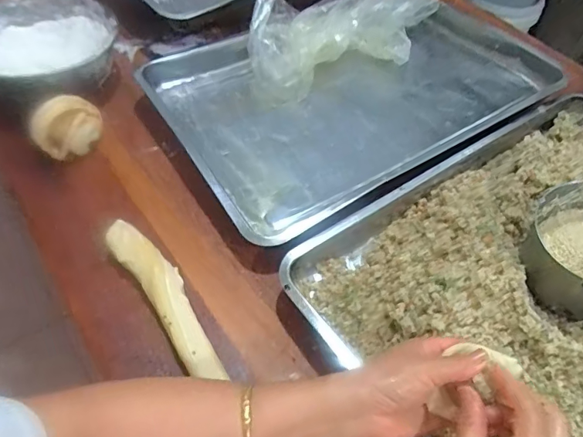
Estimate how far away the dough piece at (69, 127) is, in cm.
63.4
